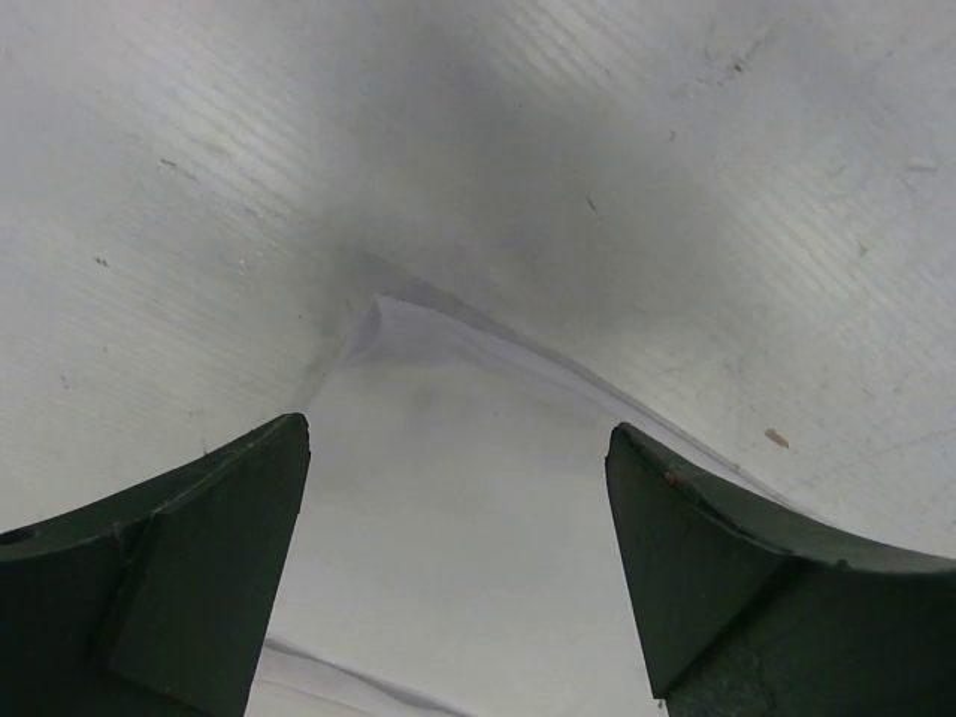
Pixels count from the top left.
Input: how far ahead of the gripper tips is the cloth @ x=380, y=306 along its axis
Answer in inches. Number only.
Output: 1.6
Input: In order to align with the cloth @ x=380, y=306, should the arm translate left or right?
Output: left
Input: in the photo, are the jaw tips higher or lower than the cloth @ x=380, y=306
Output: lower
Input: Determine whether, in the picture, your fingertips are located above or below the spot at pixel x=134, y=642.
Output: above
